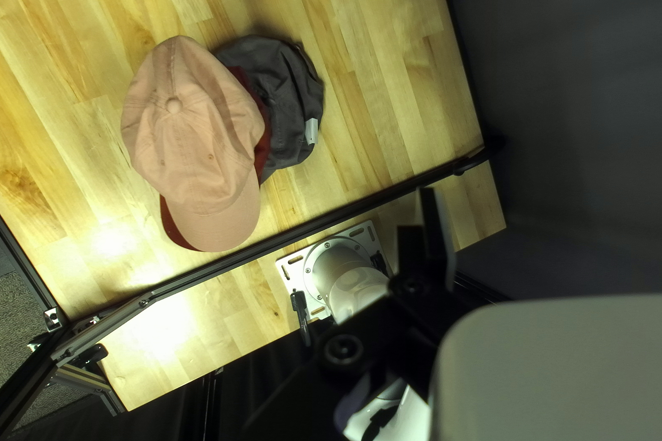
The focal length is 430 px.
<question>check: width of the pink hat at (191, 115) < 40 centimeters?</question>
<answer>yes</answer>
